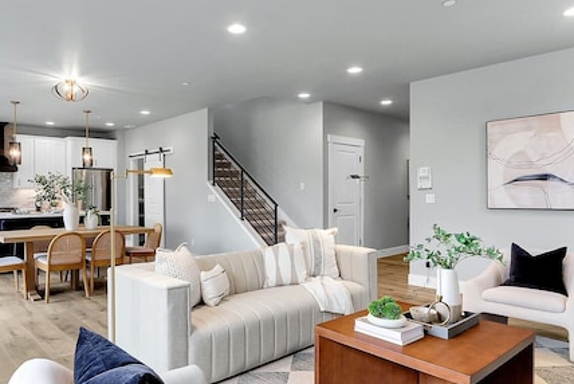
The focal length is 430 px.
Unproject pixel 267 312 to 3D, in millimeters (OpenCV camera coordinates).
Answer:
(-145, 846, 3006)

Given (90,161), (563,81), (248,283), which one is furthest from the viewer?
(90,161)

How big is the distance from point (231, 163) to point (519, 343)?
6311 millimetres

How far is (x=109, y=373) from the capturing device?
3.35 ft

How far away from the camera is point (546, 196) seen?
4770mm

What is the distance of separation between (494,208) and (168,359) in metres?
4.07

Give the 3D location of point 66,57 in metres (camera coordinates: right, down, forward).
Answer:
(-2.30, -1.40, 4.25)

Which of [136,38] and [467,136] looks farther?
[467,136]

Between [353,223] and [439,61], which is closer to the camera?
[439,61]

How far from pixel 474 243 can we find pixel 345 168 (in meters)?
4.97

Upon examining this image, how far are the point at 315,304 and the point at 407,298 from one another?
1968 millimetres

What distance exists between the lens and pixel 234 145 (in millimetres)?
8621

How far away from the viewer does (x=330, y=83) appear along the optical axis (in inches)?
230

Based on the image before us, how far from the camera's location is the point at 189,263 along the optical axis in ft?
9.70

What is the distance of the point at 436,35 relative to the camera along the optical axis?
4105 millimetres

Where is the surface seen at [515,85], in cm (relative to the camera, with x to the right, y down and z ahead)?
(245, -115, 500)

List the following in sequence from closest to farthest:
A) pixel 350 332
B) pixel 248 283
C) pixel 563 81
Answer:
pixel 350 332
pixel 248 283
pixel 563 81

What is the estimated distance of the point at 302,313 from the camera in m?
3.26

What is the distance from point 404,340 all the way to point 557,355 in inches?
74.3

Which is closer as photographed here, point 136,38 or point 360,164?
point 136,38

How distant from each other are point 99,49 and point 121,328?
2.73 metres

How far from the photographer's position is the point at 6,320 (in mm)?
3877

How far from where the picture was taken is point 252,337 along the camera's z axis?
9.45 feet
